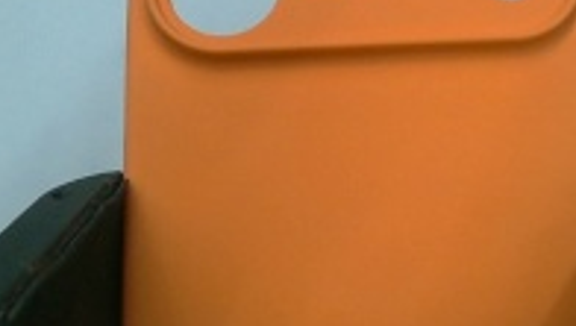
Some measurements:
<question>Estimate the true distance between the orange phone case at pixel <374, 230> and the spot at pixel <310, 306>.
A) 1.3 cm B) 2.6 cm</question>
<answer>A</answer>
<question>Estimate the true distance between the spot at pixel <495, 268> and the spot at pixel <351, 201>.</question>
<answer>2.0 cm</answer>
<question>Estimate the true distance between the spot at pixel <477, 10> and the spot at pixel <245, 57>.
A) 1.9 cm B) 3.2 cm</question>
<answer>B</answer>
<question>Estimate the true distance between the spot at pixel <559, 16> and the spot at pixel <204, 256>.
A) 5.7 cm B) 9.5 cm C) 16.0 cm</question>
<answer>A</answer>
